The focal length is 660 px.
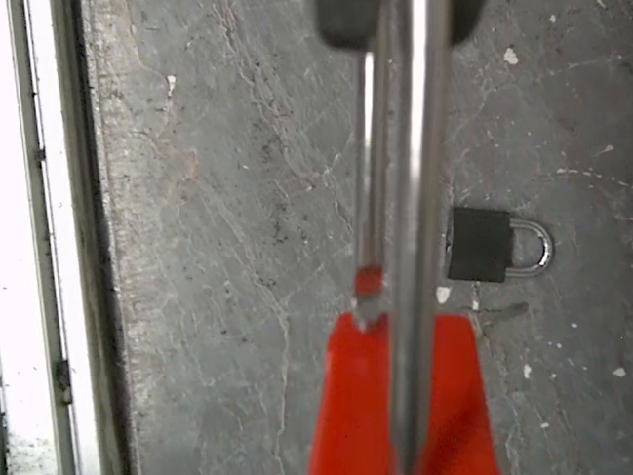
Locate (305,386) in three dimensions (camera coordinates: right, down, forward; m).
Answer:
(-0.003, 0.064, 0.326)

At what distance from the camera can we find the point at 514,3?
0.301m

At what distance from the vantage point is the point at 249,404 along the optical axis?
328mm

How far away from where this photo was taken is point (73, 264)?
32.1 cm

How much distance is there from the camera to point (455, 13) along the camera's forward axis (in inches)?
2.18

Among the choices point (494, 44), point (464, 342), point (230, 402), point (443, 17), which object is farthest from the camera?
point (230, 402)

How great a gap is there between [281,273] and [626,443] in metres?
0.189

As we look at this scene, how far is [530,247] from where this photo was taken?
31.5 centimetres

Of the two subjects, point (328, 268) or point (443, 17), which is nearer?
point (443, 17)

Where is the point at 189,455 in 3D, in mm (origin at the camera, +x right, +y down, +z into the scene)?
(-56, 92, 331)

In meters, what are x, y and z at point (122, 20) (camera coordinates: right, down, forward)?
(-0.088, -0.094, 0.307)

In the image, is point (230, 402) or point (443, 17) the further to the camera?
point (230, 402)

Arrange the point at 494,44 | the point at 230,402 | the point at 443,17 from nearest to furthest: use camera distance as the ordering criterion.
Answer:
the point at 443,17
the point at 494,44
the point at 230,402

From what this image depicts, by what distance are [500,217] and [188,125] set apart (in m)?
0.151

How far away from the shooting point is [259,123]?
0.311 meters

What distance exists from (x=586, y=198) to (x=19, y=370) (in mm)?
275

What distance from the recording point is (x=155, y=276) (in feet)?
1.054

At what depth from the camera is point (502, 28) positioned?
302mm

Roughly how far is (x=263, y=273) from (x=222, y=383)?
5.2cm

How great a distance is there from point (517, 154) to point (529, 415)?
120 millimetres

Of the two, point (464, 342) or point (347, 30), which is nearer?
point (347, 30)

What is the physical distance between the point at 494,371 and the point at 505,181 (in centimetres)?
8.7

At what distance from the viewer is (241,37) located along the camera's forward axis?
306mm
